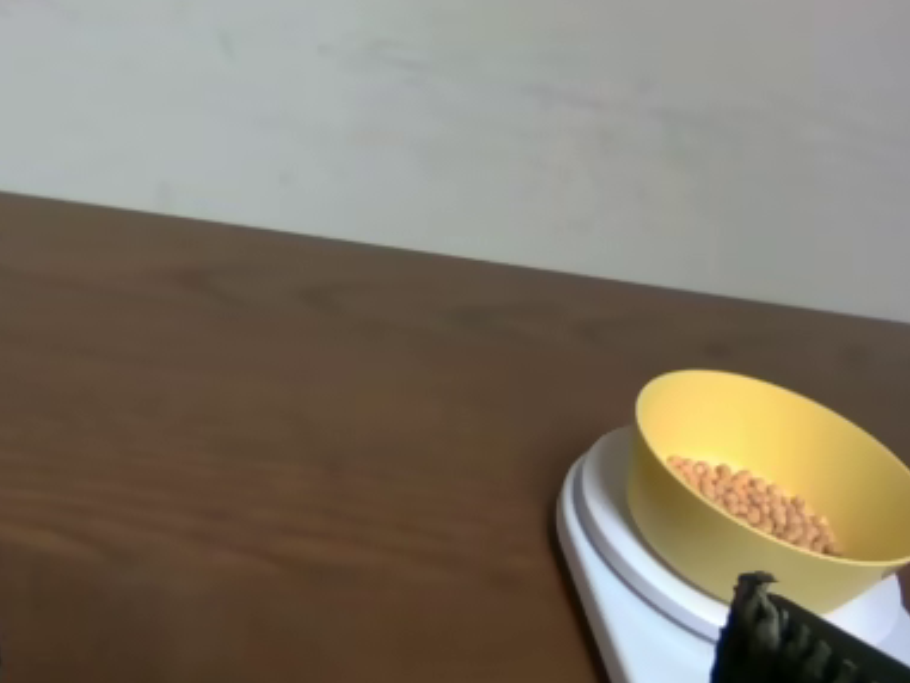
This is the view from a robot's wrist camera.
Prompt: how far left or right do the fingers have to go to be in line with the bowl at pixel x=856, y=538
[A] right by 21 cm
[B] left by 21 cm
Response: [A] right by 21 cm

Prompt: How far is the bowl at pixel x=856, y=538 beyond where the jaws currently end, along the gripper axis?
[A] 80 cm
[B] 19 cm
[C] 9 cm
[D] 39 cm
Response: [B] 19 cm

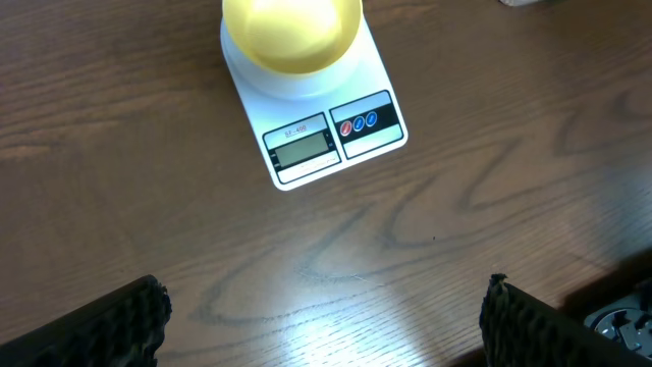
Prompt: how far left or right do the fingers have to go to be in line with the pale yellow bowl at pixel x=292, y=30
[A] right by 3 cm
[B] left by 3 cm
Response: [B] left by 3 cm

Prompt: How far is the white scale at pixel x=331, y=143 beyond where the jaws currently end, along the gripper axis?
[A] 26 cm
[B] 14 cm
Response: [A] 26 cm

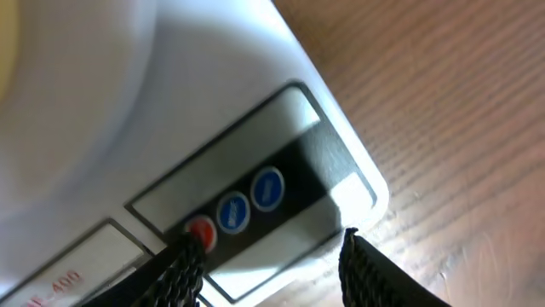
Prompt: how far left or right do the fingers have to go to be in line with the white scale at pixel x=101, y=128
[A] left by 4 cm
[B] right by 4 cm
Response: [A] left by 4 cm

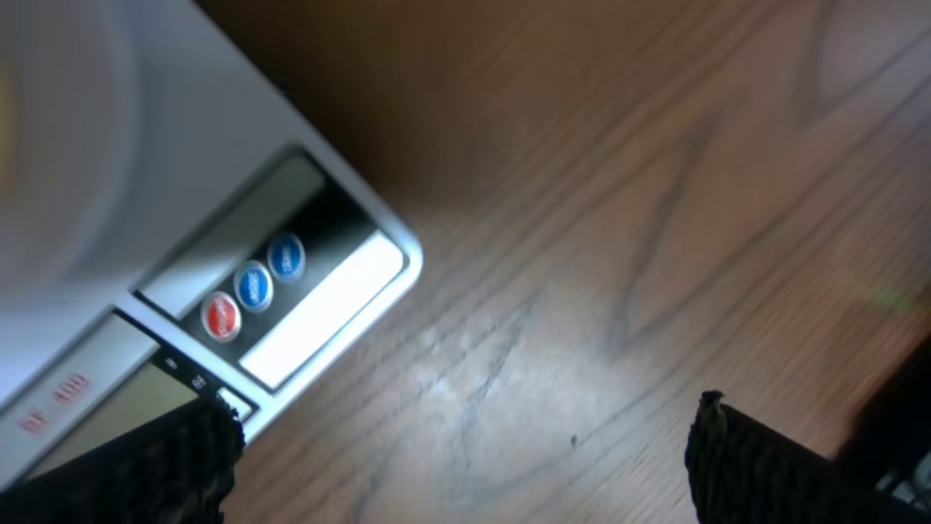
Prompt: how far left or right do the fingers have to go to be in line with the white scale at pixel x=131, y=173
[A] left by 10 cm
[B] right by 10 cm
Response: [A] left by 10 cm

